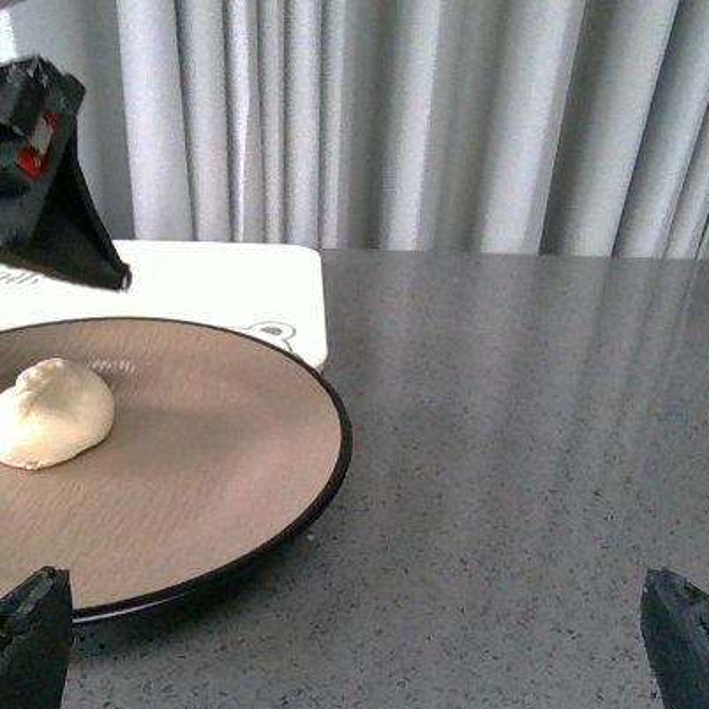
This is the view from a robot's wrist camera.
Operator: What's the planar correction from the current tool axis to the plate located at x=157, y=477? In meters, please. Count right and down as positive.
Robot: [-0.062, 0.098]
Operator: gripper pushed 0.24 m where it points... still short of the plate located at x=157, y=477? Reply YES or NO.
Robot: NO
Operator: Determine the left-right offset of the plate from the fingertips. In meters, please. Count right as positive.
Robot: -0.062
